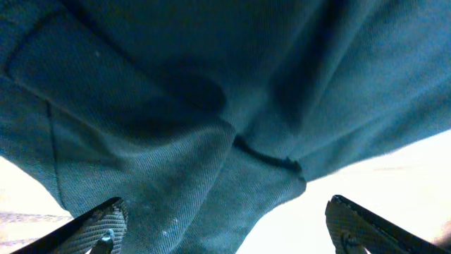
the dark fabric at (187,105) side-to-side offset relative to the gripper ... left: 2 cm
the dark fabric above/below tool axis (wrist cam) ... up: 3 cm
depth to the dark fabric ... 11 cm
